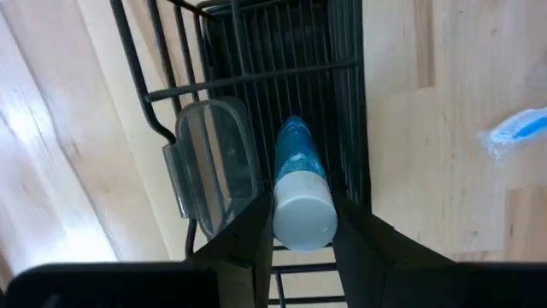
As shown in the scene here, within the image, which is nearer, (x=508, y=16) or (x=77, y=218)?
(x=508, y=16)

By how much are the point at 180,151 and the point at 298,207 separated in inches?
2.32

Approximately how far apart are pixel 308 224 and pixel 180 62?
0.167 m

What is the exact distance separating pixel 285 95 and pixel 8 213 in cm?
26.9

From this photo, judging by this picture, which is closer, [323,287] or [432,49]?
[432,49]

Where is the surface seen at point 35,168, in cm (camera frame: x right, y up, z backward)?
(-20.4, -1.0, -23.2)

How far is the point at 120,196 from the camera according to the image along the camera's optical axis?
230 millimetres

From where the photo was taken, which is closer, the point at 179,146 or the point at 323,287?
the point at 179,146

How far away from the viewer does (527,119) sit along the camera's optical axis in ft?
0.603

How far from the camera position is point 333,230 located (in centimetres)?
8.9

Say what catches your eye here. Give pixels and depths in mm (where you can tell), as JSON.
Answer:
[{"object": "white cap", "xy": [301, 185], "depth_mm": 94}, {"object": "clear plastic case", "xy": [214, 162]}, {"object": "black wire-mesh caddy", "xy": [283, 51]}]

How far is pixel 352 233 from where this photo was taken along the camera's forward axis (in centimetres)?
7.6

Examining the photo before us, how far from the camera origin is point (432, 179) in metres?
0.201

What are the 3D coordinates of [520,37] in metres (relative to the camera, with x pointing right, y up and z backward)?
(0.154, 0.075, -0.172)

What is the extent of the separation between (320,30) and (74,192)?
0.236m

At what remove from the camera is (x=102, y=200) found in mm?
233

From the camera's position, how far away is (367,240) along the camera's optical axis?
6.8 centimetres

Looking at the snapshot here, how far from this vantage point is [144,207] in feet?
0.753
